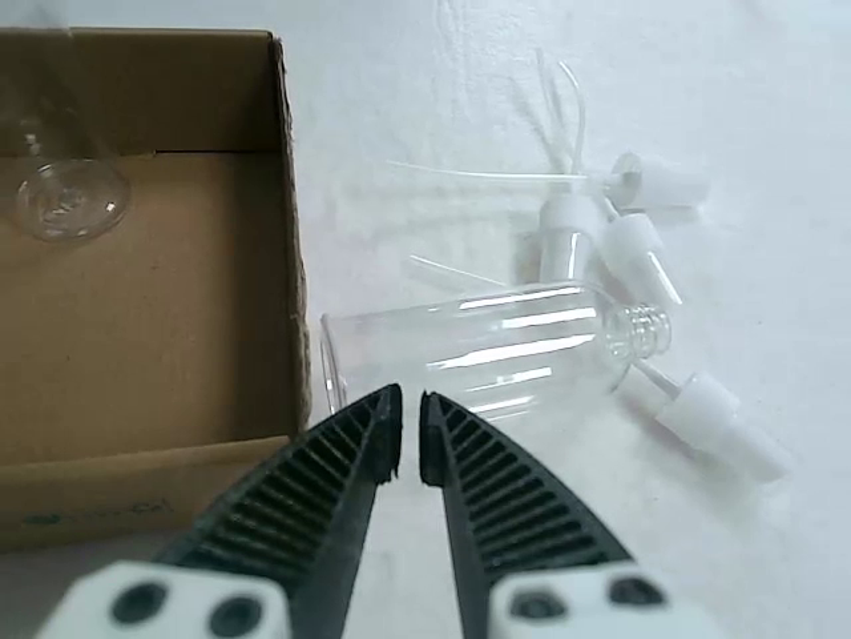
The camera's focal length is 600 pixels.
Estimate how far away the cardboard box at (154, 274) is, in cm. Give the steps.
Actual size ≈ 15.2 cm
Endpoints: (154, 31), (154, 527)
Apparent size = 527 − 31 = 496 px
Depth = focal length × actual size / apparent size = 600 × 15.2 / 496 = 18.4 cm
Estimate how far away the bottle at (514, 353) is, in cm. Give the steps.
Actual size ≈ 12.3 cm
Endpoints: (326, 381), (671, 331)
Apparent size = √((671 − 326)² + (381 − 331)²) = 349 px
Depth = focal length × actual size / apparent size = 600 × 12.3 / 349 = 21.1 cm
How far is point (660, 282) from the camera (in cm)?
23.3
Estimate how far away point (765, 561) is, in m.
0.193
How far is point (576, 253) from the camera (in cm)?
23.4
